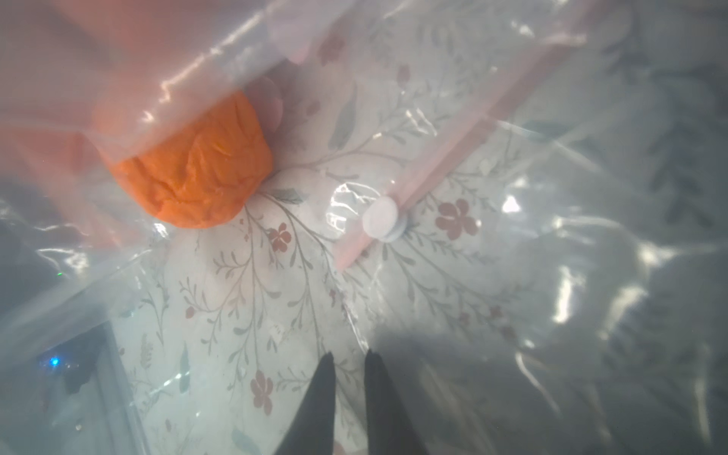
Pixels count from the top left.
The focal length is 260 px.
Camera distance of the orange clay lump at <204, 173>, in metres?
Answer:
0.107 m
